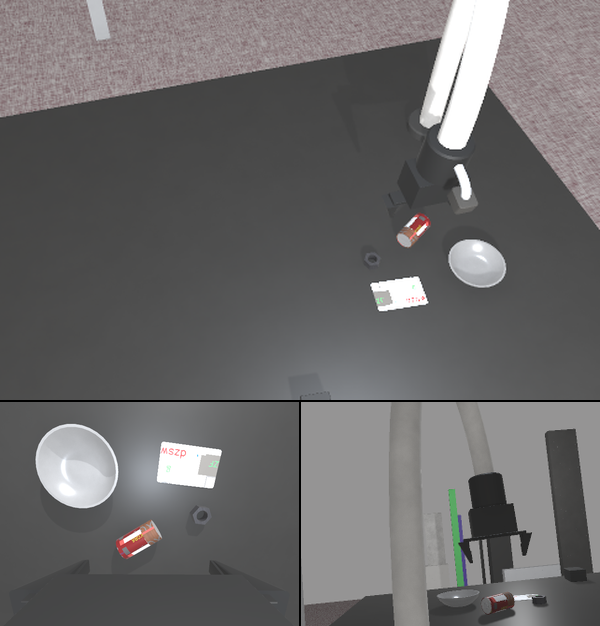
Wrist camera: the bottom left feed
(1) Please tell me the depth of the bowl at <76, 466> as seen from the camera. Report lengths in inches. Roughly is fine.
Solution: 7
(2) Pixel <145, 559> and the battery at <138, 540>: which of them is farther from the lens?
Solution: pixel <145, 559>
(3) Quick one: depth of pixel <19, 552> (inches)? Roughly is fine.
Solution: 9
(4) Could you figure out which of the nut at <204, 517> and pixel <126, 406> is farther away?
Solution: nut at <204, 517>
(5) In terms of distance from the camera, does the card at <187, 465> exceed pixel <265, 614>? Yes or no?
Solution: yes
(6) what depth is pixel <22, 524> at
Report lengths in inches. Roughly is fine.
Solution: 8
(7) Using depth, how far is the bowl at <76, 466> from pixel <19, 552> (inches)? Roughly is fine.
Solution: 7
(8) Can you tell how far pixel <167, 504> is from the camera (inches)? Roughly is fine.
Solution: 8
